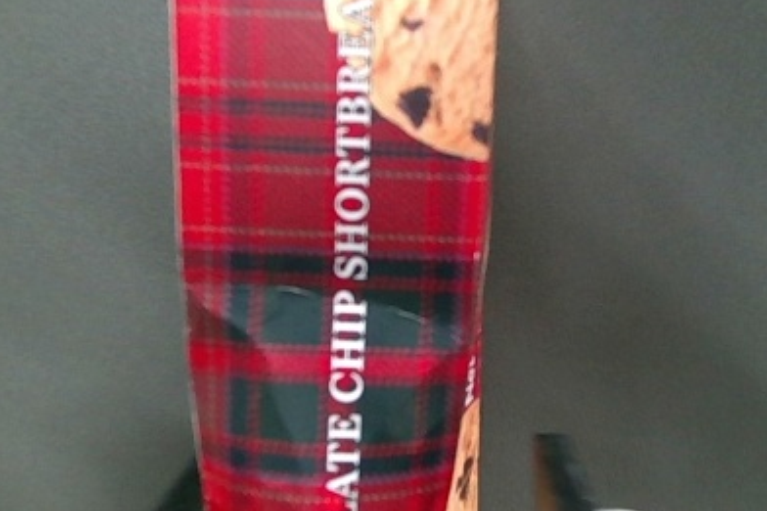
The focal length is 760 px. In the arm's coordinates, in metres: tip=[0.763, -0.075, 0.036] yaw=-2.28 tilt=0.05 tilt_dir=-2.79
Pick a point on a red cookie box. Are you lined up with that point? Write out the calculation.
Red cookie box: pixel (335, 302)
Spot straight below the gripper: (379, 457)
Offset right in the image ≈ -0.004 m
Offset up in the image ≈ 0.052 m
Image right, in the arm's axes = (cos(yaw), sin(yaw)) = (cos(-2.28), sin(-2.28)) = (-0.651, -0.759)
Image up, in the arm's axes = (-sin(yaw), cos(yaw)) = (0.759, -0.651)
Move = offset right × image right + offset up × image up = -0.004 × (-0.651, -0.759) + 0.052 × (0.759, -0.651) = (0.042, -0.031) m
New position = tip + move = (0.763, -0.075) + (0.042, -0.031) = (0.805, -0.106) m
Distance to move = √(0.042² + (-0.031)²) = 0.052 m
Lined up (within 0.02 m)? 0.052 ≥ 0.02, so no
